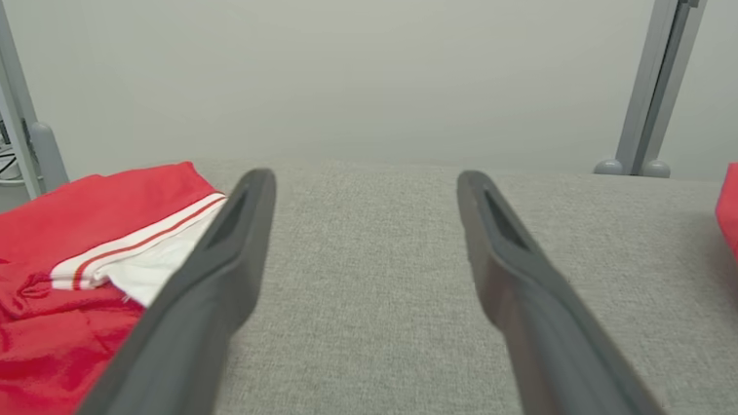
Operator: Where along the depth axis is the surface at 152,32, counting from the camera? I need it in m. Just the number.
Robot: 0.695
Operator: Where along the depth axis is the surface at 558,69, counting from the camera? I need it in m. Just the number.
Robot: 0.635
Operator: Where along the depth axis is the surface at 713,83, counting from the camera? I need it in m. Just the number.
Robot: 0.620
Operator: Where along the depth axis is the surface at 193,324, counting from the camera? I need it in m. Just the number.
Robot: 0.071
Operator: Where along the depth axis is the surface at 55,234, counting from the camera? I need it in m. Just the number.
Robot: 0.310
